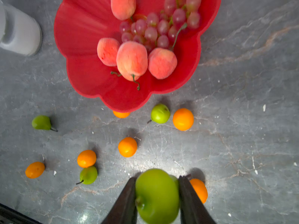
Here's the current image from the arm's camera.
Please estimate how far the small green plastic pear near [157, 195] lies from the scalloped glossy red bowl near [83, 77]. (Unit: centimetres)
Roughly 21.5 centimeters
Please estimate how far the point at [22, 46] lies from the point at [70, 15]. (Unit: centimetres)
Roughly 14.7 centimeters
Please estimate how far the point at [266, 86] lies from the point at [255, 155]. (Unit: centimetres)
Roughly 9.6 centimeters
Please estimate how far the point at [42, 165] lies from the point at [252, 31]. (Unit: centimetres)
Roughly 48.0 centimeters
Which lies at the greater depth: the point at [42, 165] or the small green plastic pear near [157, 195]?
The point at [42, 165]
Compute the depth of the scalloped glossy red bowl near [83, 77] in camera coordinates. (Unit: centimetres)
Roughly 22.3 centimeters
Of the point at [252, 31] and the point at [70, 15], which is a longer way from the camera?
The point at [70, 15]
At what distance from the camera does the point at [22, 46] appear, in centimetres?
Roughly 28.4 centimeters
